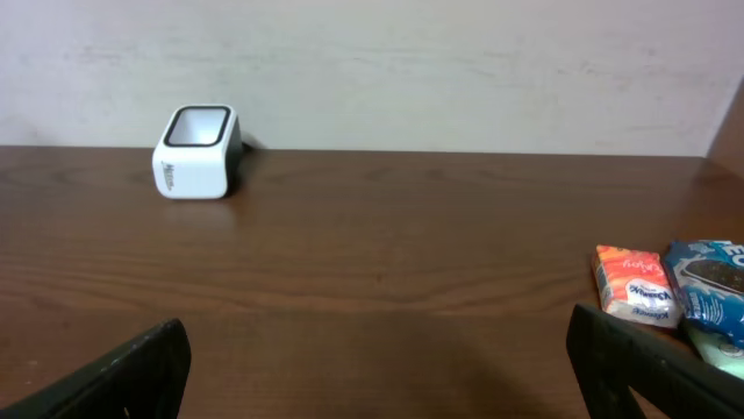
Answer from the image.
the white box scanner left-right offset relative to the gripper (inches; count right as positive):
-8.0
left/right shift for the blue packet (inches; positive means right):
+10.6
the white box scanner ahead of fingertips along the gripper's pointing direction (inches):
14.1
